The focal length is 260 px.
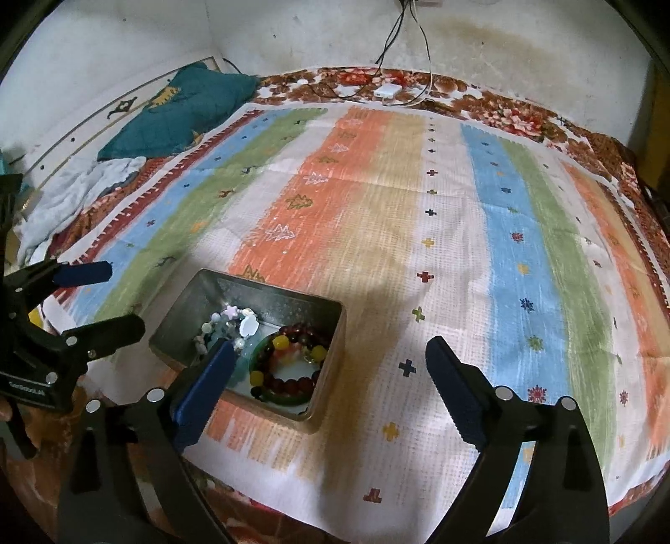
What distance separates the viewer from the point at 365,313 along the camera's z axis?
25.2cm

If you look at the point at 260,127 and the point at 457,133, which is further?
the point at 260,127

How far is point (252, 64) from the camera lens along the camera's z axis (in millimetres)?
888

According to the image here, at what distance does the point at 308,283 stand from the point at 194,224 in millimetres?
225

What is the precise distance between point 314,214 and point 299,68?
99.2cm

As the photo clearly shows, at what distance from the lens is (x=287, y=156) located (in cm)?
47.0

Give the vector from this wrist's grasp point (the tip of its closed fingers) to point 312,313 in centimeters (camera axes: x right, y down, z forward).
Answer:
(-1.8, -0.5, 7.8)

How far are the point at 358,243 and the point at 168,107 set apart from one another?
33.18 inches

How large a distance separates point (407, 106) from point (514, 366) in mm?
758

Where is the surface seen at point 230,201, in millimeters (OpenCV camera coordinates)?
(-169, -120, 387)

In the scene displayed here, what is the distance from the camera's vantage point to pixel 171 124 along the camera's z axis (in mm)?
556

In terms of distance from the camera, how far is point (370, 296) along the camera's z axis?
264 millimetres

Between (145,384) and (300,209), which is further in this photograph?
(300,209)

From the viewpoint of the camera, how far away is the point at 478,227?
0.318m

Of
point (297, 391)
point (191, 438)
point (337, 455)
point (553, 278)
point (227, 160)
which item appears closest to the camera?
point (191, 438)

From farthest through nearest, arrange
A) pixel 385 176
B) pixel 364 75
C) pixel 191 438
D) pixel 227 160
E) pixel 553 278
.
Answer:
pixel 364 75 → pixel 227 160 → pixel 385 176 → pixel 553 278 → pixel 191 438

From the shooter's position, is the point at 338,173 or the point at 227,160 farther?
the point at 227,160

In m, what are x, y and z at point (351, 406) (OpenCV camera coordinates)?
(0.015, 0.108, 0.191)

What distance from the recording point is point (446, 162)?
433mm

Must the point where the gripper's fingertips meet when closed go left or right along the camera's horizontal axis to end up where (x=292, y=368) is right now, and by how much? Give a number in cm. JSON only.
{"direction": "left", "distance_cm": 3.8}

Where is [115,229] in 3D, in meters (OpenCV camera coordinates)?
(-0.432, -0.089, 0.369)

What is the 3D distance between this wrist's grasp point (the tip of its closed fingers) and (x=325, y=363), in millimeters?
39

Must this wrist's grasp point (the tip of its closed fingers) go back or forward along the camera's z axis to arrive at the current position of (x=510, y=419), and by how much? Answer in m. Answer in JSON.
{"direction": "back", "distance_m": 0.075}

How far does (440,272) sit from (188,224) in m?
0.371

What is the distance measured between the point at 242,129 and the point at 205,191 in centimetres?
32.1

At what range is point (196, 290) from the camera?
21.1 centimetres

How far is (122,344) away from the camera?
102mm
